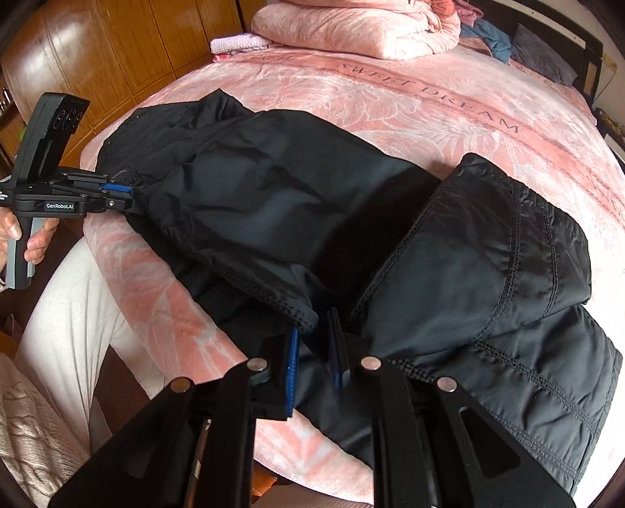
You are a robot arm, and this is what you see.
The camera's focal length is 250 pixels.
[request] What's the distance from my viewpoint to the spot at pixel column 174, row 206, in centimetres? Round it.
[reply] 18cm
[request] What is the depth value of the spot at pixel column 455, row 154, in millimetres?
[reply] 248mm
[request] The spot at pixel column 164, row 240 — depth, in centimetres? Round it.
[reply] 20cm
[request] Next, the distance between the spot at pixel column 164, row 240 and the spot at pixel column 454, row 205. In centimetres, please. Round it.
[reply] 25cm
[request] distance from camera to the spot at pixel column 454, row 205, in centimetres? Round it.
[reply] 16cm
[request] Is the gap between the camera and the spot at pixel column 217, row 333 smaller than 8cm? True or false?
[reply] false
